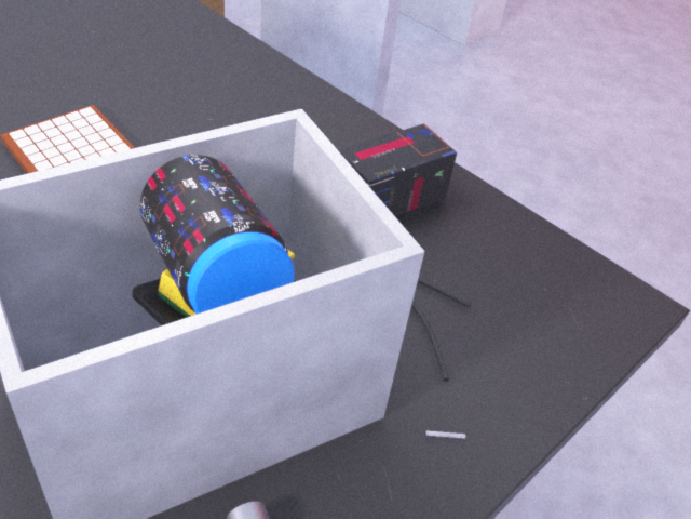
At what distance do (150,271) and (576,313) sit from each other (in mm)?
459

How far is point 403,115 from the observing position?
92.40 inches

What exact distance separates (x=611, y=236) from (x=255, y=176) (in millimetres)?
1560

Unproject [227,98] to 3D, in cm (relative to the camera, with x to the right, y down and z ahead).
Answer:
(-16.9, -22.9, 106.6)

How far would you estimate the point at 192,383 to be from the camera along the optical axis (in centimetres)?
52.4

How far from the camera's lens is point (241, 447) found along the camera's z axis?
0.62 metres

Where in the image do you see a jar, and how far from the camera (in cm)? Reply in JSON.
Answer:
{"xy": [212, 234], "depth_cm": 53.1}

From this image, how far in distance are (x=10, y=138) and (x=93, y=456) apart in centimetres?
56.0

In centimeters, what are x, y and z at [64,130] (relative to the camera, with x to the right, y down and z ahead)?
(-36.2, -16.6, 95.0)

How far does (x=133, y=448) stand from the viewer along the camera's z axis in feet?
1.77

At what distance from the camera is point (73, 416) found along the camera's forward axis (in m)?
0.48

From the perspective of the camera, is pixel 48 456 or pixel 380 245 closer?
pixel 48 456

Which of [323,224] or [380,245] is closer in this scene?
[380,245]

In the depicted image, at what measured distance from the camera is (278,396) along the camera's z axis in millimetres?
593

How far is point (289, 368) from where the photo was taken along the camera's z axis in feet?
1.88

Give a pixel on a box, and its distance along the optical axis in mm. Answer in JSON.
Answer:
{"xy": [404, 168], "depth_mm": 873}

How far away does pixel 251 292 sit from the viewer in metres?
0.55

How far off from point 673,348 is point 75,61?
142.8 cm

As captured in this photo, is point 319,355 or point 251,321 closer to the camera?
point 251,321
